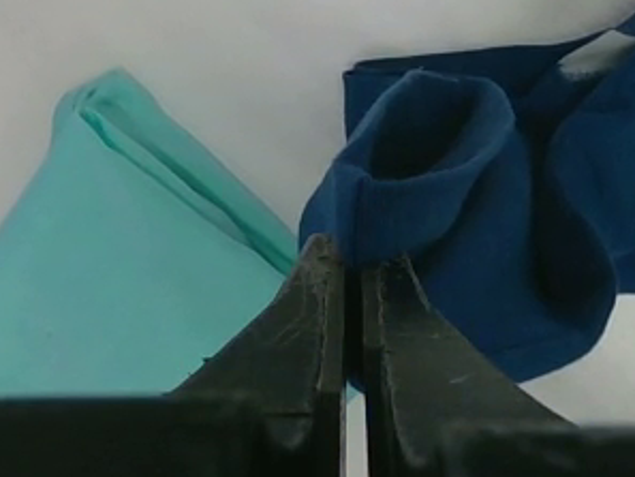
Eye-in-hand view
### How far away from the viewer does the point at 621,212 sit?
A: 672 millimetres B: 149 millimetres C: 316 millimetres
C

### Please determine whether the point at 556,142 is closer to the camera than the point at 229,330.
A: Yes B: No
A

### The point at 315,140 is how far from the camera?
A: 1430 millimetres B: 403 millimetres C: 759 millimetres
B

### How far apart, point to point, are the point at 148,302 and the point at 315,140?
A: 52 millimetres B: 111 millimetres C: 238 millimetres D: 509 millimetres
B

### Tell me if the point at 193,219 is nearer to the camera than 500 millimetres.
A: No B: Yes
B

